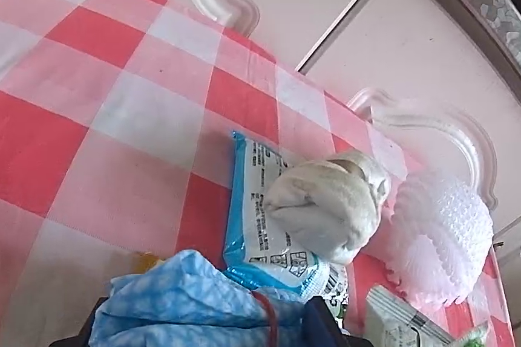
Verify: width of the knotted white rag near (328, 202) > 7 cm? Format: JSON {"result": false}
How far into the scene is the knotted white rag near (328, 202), counting from the camera? Use cm. Format: JSON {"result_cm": 14.2}
Please tell me the depth of the blue cloth near (176, 333) as seen from the camera. Use cm. Format: JSON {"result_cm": 9.1}
